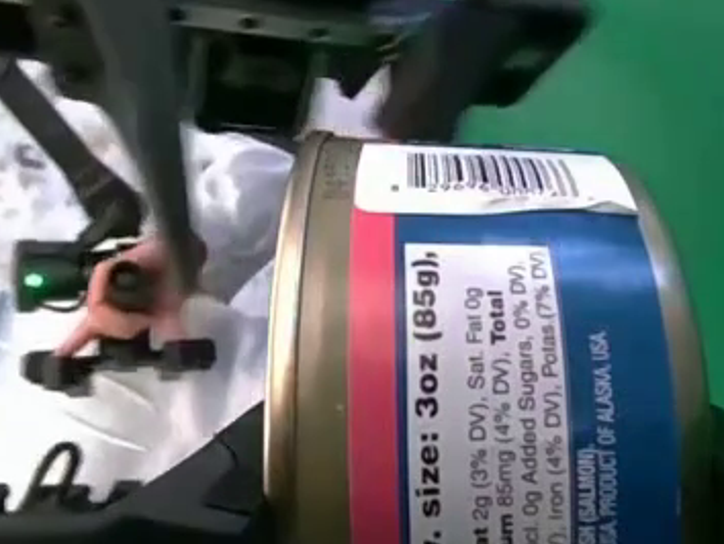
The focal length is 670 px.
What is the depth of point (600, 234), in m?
0.076
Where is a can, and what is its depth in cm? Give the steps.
Location: (491, 467)
Edges: (268, 383), (704, 383)
Span in pixels = 704 − 268 = 436 px
Real span ≈ 4.5 cm
Distance = focal length × real span / span in pixels = 670 × 4.5 / 436 = 6.9 cm
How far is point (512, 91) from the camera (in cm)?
20.4
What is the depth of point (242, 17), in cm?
17.1
